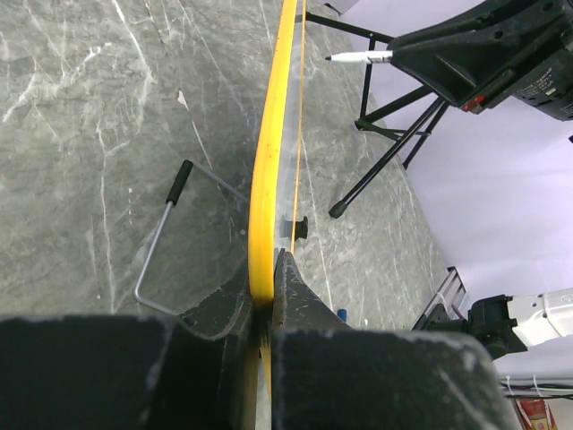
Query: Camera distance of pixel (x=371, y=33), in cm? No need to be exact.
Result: Around 62 cm.
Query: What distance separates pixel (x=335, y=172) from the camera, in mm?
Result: 591 mm or so.
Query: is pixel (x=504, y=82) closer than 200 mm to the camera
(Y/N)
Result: N
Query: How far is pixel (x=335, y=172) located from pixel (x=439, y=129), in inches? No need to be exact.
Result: Somewhere around 15 in.
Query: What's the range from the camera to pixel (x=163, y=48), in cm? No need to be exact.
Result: Roughly 39 cm from the viewpoint.
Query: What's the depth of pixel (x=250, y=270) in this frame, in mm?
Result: Maybe 95 mm.
